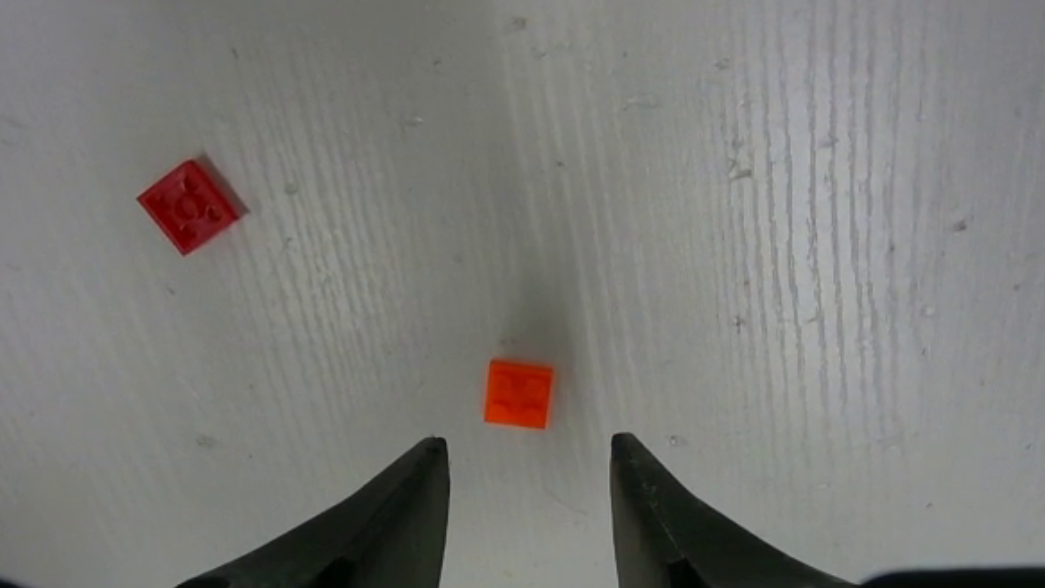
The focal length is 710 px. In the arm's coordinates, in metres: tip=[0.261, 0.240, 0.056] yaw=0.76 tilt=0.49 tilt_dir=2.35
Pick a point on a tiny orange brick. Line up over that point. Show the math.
Tiny orange brick: pixel (518, 391)
Where the gripper would land: (534, 394)
Offset right in the picture ~ -0.004 m
Offset up in the picture ~ 0.001 m
Picture right, in the arm's axes = (cos(yaw), sin(yaw)) = (cos(0.76), sin(0.76)) = (0.725, 0.689)
Picture up, in the arm's axes = (-sin(yaw), cos(yaw)) = (-0.689, 0.725)
Move = offset right * picture right + offset up * picture up = -0.004 * (0.725, 0.689) + 0.001 * (-0.689, 0.725) = (-0.004, -0.002) m
Goal = tip + move = (0.261, 0.240) + (-0.004, -0.002) = (0.257, 0.238) m
Distance to move = sqrt((-0.004)**2 + (-0.002)**2) = 0.004 m
Lined up already (within 0.02 m)? 0.004 < 0.02, so yes
